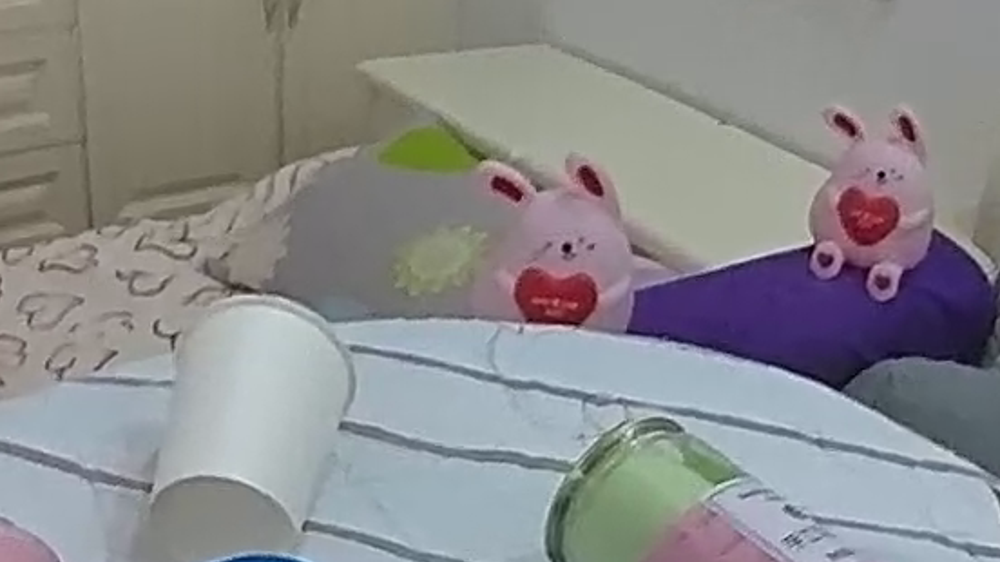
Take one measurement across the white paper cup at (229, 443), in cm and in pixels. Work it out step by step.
Actual size ≈ 6.1 cm
Opposite edges: (163, 429), (329, 466)
Size in pixels = √((329 - 163)² + (466 - 429)²) = 170 px
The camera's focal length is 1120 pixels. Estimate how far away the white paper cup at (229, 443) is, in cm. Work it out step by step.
Distance from the camera = focal length × actual size / size in pixels = 1120 × 6.1 / 170 = 40.2 cm
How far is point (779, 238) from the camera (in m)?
1.298
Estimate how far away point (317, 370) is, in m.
0.411
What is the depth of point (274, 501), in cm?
36.3
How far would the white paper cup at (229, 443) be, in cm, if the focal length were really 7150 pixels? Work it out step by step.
Distance from the camera = focal length × actual size / size in pixels = 7150 × 6.1 / 170 = 256.6 cm
